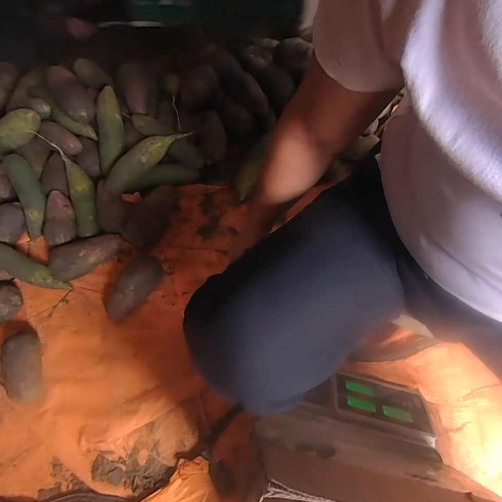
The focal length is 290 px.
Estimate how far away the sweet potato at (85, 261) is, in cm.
66.5
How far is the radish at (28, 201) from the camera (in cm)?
66.7
